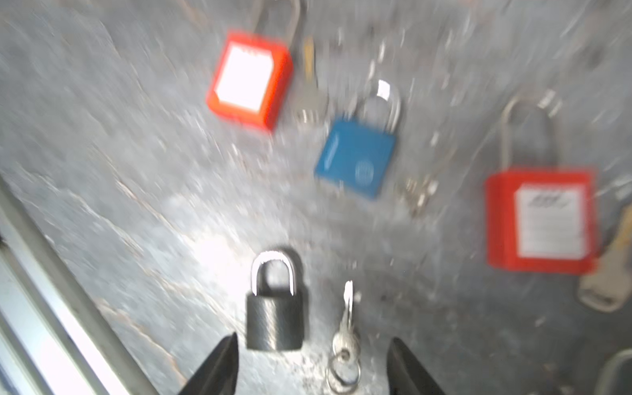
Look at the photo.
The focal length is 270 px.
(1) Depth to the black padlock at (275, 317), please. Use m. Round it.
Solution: Maybe 0.15 metres.
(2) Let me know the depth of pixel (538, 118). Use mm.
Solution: About 154 millimetres from the camera.
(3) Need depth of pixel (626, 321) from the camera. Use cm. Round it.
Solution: Roughly 14 centimetres.
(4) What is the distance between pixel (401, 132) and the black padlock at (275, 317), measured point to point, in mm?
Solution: 123 millimetres
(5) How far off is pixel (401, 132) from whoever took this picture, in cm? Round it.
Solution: The camera is 16 centimetres from pixel (401, 132).
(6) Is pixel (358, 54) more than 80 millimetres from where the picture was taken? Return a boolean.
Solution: True
